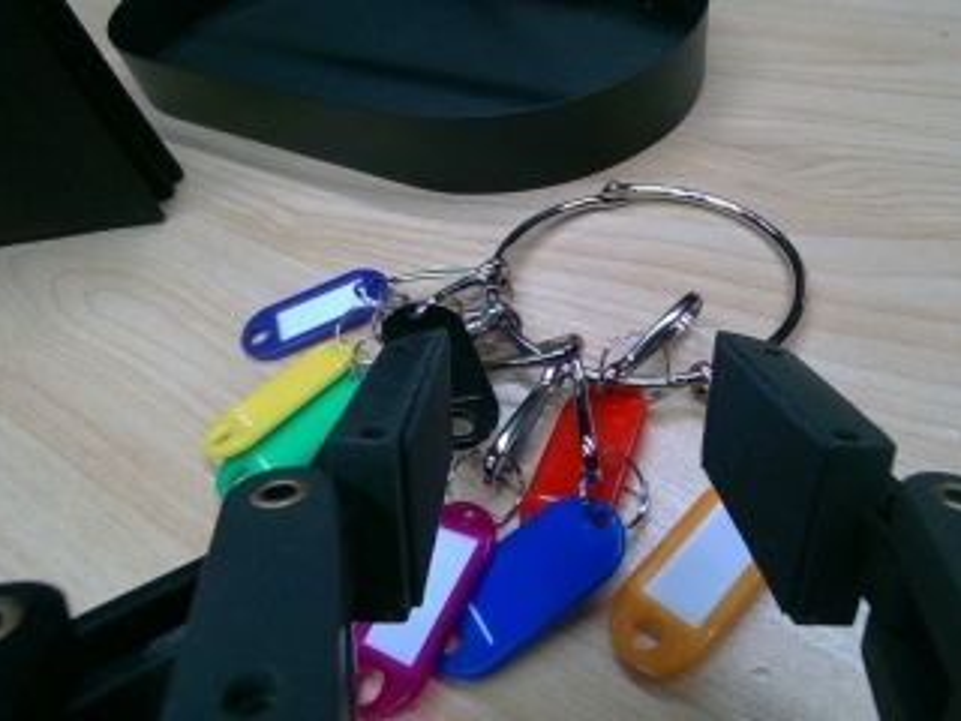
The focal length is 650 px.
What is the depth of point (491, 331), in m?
0.175
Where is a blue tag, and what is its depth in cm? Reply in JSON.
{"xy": [557, 560], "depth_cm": 13.1}
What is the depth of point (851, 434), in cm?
7.4
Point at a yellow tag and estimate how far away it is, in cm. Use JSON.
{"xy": [322, 365], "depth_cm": 17.6}
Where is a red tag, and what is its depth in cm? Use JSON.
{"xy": [620, 404], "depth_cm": 15.6}
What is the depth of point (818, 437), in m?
0.074
